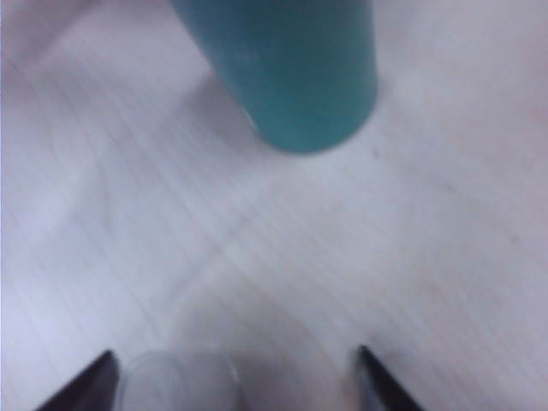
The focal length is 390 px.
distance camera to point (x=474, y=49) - 13 centimetres.
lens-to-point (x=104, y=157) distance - 16 centimetres.
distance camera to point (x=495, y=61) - 13 centimetres.
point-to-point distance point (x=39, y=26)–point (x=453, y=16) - 19 centimetres.
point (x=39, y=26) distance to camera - 20 centimetres.
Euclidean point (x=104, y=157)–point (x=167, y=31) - 6 centimetres.
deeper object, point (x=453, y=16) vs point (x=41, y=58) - Point (x=41, y=58).
